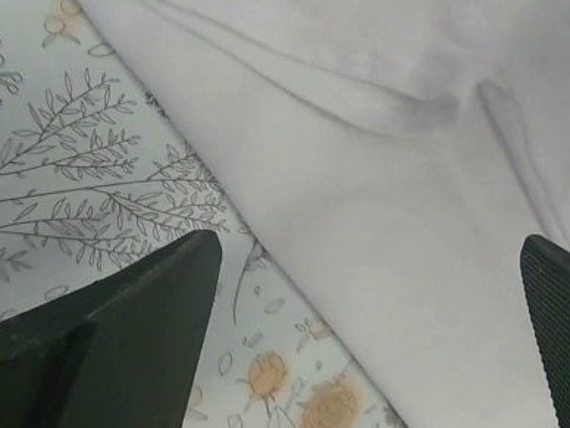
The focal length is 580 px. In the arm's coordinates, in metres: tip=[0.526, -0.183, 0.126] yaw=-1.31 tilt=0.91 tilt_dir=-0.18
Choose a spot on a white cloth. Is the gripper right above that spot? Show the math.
White cloth: pixel (400, 233)
Spot straight below the gripper: (250, 201)
Offset right in the image ~ 0.073 m
Offset up in the image ~ -0.020 m
Image right, in the arm's axes = (cos(yaw), sin(yaw)) = (cos(-1.31), sin(-1.31)) = (0.258, -0.966)
Image up, in the arm's axes = (-sin(yaw), cos(yaw)) = (0.966, 0.258)
Move = offset right * image right + offset up * image up = 0.073 * (0.258, -0.966) + (-0.020) * (0.966, 0.258) = (0.000, -0.076) m
New position = tip + move = (0.526, -0.183) + (0.000, -0.076) = (0.526, -0.259) m
Distance to move = sqrt(0.000**2 + (-0.076)**2) = 0.076 m
Lined up (within 0.02 m)? 0.076 >= 0.02, so no
